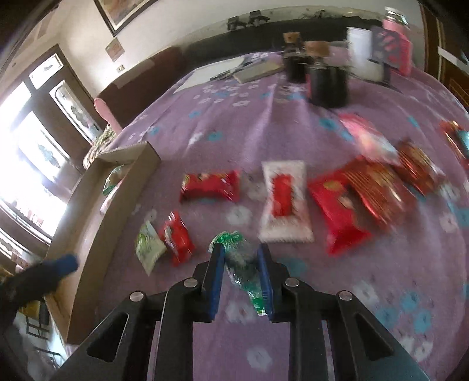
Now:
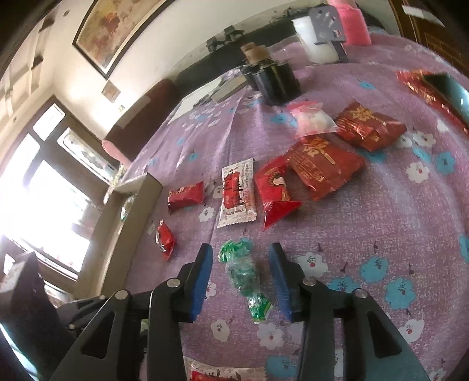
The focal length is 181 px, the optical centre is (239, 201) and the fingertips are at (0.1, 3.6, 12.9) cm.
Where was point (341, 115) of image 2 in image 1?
[399, 147]
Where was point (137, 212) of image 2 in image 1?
[128, 188]
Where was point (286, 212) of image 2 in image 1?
[355, 241]
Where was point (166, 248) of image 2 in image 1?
[180, 250]
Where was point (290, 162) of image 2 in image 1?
[351, 182]
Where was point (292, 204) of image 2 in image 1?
[362, 233]
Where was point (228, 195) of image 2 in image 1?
[277, 201]
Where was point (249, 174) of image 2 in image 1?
[301, 181]
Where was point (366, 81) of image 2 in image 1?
[412, 117]
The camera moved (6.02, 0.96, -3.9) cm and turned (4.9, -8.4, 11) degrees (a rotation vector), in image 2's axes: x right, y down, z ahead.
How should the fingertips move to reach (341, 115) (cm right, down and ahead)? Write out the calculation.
Same point in image 1: (399, 147)
Lens distortion: too large to triangulate
Depth by eye ≈ 13.5 cm
Right of the camera ≈ 9.5 cm
Down from the camera ≈ -8.0 cm
Offset = (right, down, depth) − fingertips = (9.5, -8.0, 13.5) − (0.1, 3.6, 12.9) = (9.4, -11.6, 0.6) cm
Between the fingers? no
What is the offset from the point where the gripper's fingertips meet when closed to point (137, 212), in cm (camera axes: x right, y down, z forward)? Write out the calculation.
Same point in image 1: (128, 188)
Lens distortion: too large to triangulate
Depth by eye ≈ 23.8 cm
Right of the camera ≈ -15.2 cm
Down from the camera ≈ 1.5 cm
Offset = (right, down, depth) − fingertips = (-15.2, 1.5, 23.8) − (0.1, 3.6, 12.9) = (-15.3, -2.1, 10.9) cm
Between the fingers? no
